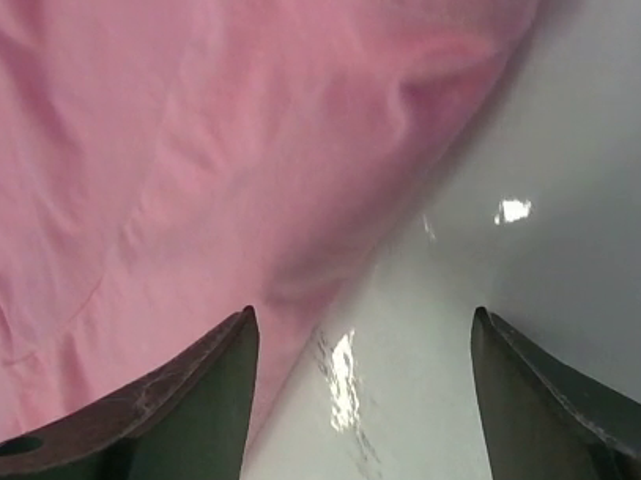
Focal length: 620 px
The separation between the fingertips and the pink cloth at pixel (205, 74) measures 0.09 metres.
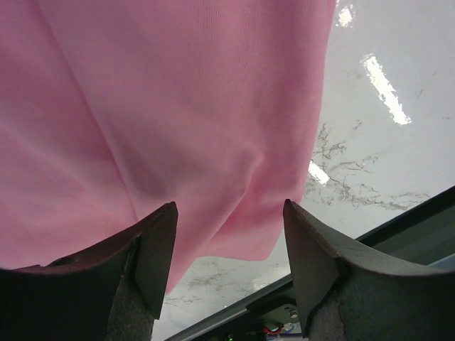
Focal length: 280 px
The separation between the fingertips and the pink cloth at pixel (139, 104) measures 0.07 metres.
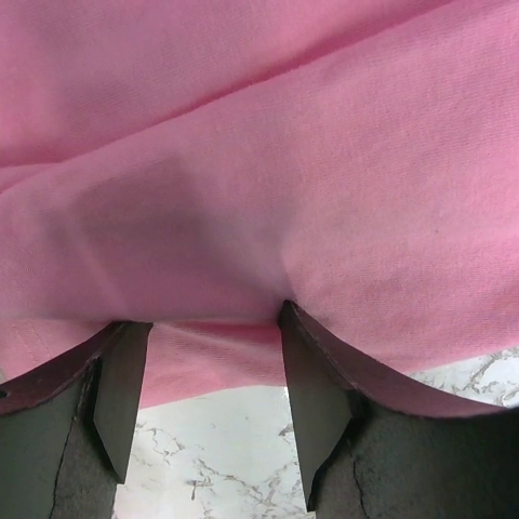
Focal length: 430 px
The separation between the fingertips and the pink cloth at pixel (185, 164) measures 0.06 metres.
